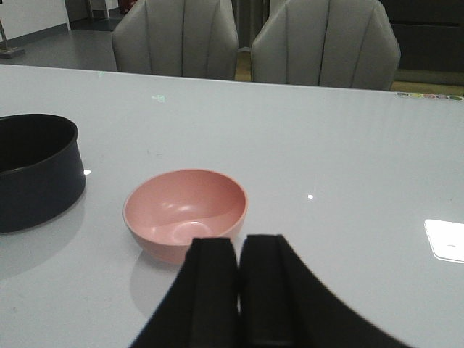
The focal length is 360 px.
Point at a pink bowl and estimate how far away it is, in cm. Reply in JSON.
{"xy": [186, 212], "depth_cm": 44.1}
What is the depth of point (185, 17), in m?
1.34
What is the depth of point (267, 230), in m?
0.43
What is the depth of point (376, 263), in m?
0.39
